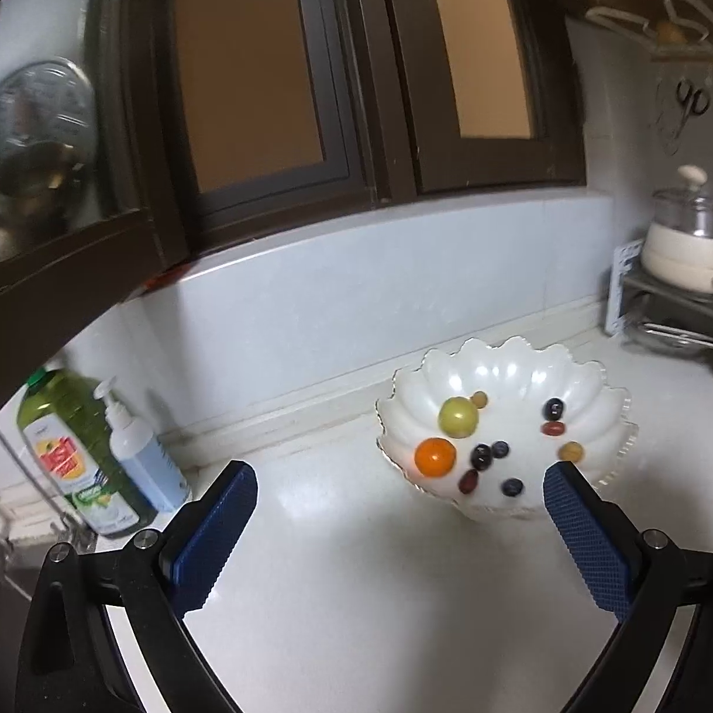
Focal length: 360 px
**Question:** Does the left side of the frame lie nearer to the white scalloped bowl located at (516, 375) than the right side does?
Options: yes | no
**Answer:** no

**Question:** Which side should I shove the pot located at (688, 233) from, left or right, so it slides out of the frame across the closer side edge?
Options: right | left
**Answer:** left

**Question:** Looking at this photo's reflection in a mirror, which side of the picture is the pot located at (688, 233) on, left or right?
Options: right | left
**Answer:** left

